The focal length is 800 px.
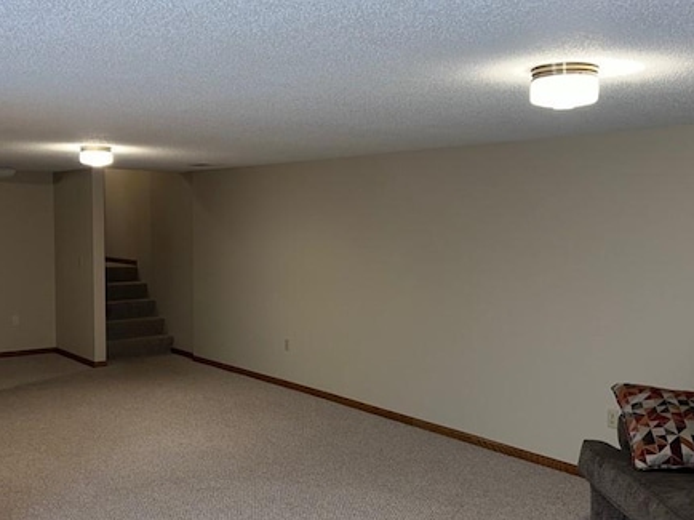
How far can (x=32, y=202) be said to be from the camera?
929 cm

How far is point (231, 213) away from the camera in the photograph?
8178 mm

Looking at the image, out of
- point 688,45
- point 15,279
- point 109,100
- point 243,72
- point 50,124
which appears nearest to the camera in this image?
point 688,45

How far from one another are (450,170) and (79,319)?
4.98 meters

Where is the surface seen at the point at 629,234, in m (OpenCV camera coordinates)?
(1.65, -0.15, 4.69)

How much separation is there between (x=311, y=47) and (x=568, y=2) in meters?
0.83

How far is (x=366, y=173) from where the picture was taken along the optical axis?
21.4 ft

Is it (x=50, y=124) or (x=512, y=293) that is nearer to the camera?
(x=50, y=124)

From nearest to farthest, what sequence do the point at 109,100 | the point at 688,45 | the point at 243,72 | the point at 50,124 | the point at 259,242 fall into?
1. the point at 688,45
2. the point at 243,72
3. the point at 109,100
4. the point at 50,124
5. the point at 259,242

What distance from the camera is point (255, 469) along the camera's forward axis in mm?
5064

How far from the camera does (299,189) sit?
23.9 ft

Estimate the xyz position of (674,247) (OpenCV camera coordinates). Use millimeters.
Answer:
(1824, -72, 4472)

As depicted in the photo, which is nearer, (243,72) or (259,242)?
(243,72)

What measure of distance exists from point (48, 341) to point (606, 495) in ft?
24.4

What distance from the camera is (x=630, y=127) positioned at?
14.8 ft

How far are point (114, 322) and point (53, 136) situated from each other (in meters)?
4.27

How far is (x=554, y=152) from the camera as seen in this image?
16.7 feet

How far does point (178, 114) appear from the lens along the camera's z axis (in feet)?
13.1

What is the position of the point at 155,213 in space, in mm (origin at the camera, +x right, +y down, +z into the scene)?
(-2280, -554, 9578)

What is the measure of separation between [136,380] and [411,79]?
220 inches

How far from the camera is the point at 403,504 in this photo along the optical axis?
4457 millimetres

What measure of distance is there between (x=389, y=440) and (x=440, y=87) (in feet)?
10.6

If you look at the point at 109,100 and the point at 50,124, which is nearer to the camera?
the point at 109,100
